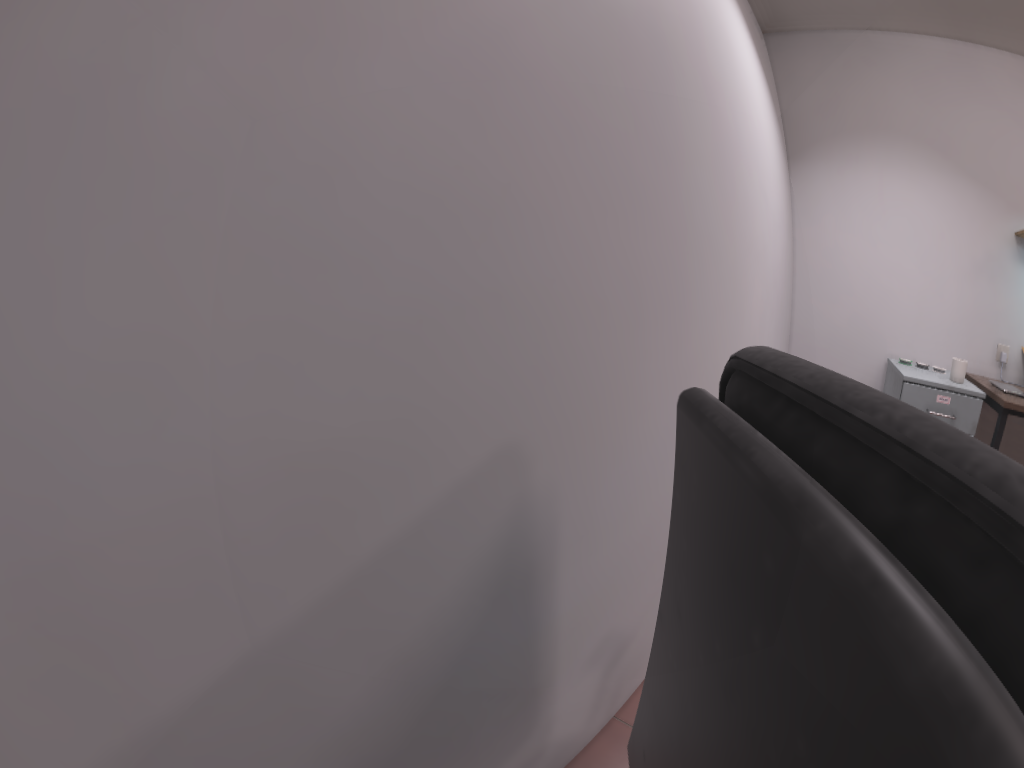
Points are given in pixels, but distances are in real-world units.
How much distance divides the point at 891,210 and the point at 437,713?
7.775 feet

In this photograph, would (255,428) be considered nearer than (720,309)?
Yes

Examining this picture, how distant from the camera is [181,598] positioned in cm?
10.9

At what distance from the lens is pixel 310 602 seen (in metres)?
0.158

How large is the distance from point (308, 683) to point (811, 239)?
228.6 centimetres

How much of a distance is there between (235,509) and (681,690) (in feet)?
0.743

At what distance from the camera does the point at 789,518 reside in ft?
0.242

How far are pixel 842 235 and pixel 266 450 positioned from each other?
2251 millimetres

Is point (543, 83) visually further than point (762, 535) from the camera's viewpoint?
Yes

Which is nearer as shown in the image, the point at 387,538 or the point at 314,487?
the point at 314,487

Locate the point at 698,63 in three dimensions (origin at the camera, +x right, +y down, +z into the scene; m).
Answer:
(0.297, -0.510, 0.415)

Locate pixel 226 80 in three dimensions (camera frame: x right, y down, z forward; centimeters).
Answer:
(-11.4, -12.1, 9.0)

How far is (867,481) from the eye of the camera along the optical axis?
6.8cm

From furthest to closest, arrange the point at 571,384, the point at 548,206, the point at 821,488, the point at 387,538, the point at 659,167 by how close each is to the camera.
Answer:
the point at 659,167 > the point at 571,384 > the point at 548,206 > the point at 387,538 > the point at 821,488

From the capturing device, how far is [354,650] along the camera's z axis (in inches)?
7.04

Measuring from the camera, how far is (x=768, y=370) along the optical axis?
0.425 ft

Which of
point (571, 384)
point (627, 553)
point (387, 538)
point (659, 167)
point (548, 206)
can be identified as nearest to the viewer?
point (387, 538)

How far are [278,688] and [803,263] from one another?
2277 millimetres

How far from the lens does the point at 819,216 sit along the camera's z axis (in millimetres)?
1394

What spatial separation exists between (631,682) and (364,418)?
37.05 inches

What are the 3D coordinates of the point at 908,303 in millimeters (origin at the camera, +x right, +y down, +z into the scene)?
(1926, -391, 1142)

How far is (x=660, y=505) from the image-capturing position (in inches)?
19.00

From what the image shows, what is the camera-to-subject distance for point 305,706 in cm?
15.5
